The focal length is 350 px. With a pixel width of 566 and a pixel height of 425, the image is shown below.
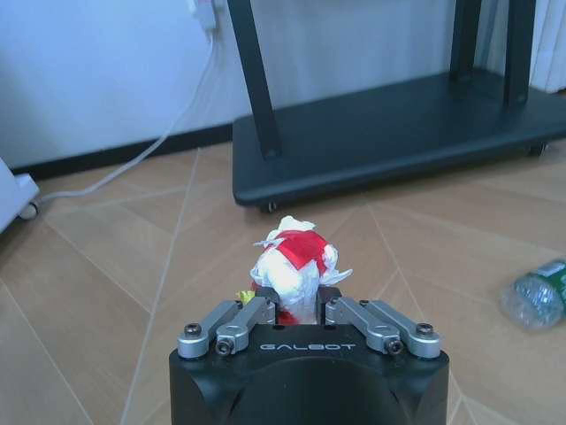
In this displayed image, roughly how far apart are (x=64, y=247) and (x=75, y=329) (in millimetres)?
272

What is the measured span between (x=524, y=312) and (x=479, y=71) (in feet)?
2.43

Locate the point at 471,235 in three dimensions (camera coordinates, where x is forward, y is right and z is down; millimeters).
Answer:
(561, 313, 34)

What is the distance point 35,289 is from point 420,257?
2.305 ft

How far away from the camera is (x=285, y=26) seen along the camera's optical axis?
0.89 meters

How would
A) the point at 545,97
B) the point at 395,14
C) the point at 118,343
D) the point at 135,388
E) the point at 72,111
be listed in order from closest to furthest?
the point at 135,388 < the point at 118,343 < the point at 545,97 < the point at 395,14 < the point at 72,111

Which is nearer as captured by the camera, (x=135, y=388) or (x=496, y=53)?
(x=135, y=388)

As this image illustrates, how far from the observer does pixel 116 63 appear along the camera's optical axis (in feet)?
2.99

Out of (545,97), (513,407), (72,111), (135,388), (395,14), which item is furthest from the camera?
(72,111)

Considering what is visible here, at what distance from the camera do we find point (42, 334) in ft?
1.83

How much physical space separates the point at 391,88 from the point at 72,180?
3.167 feet

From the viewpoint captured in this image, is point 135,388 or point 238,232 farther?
point 238,232

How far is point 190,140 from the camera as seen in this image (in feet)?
3.43

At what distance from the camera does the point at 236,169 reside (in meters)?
0.71

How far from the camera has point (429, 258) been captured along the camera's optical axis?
0.54 metres

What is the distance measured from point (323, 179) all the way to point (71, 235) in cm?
59.1

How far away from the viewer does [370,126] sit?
29.97 inches

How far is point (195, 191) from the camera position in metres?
0.85

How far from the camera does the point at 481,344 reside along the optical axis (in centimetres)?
41.4

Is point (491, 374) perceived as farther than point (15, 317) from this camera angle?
No

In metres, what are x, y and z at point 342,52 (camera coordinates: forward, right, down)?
(0.934, 0.169, -0.439)

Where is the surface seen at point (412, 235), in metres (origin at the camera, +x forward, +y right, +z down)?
(0.587, 0.225, 0.037)

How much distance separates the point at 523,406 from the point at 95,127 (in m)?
1.12
